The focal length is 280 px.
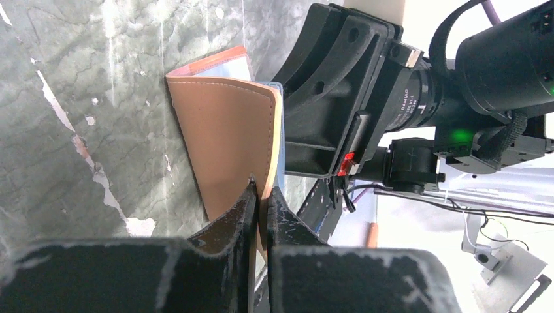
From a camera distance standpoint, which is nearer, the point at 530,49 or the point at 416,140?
the point at 530,49

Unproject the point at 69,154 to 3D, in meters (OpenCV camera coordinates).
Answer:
(-0.087, -0.002, 0.118)

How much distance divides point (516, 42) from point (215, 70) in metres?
0.179

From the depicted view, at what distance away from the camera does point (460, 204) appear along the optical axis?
0.744m

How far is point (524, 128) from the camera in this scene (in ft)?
0.701

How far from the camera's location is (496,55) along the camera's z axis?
16.7 centimetres

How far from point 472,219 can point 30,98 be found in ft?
3.035

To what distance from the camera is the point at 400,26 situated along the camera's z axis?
0.154m

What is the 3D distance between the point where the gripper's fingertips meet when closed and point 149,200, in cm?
6.4

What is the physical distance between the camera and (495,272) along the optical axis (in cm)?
75.2

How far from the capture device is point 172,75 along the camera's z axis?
0.508 ft

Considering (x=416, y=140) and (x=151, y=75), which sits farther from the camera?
(x=416, y=140)

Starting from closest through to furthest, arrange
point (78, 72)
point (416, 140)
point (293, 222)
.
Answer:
point (293, 222) < point (78, 72) < point (416, 140)

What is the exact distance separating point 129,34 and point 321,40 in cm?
10.6

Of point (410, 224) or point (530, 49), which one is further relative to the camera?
point (410, 224)

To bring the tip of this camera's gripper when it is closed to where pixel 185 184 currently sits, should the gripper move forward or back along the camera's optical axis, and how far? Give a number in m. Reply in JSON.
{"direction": "forward", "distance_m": 0.028}

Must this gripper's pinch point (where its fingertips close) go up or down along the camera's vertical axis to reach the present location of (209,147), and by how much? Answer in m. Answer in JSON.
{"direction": "up", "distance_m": 0.023}

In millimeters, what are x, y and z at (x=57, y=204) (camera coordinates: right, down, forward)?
(-91, 19, 115)

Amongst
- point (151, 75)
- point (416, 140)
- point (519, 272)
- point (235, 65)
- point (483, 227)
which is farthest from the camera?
point (483, 227)

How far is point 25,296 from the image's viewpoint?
0.031 m

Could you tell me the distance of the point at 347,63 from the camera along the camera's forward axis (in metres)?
0.153

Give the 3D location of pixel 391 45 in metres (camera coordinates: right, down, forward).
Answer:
(0.062, -0.061, 0.151)

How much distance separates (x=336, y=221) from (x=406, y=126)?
0.977ft

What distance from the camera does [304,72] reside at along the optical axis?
7.05 inches

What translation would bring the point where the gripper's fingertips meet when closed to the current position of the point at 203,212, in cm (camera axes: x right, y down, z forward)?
(-4.4, 2.0, 4.6)

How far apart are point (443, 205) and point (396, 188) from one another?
416 mm

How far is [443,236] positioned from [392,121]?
950 mm
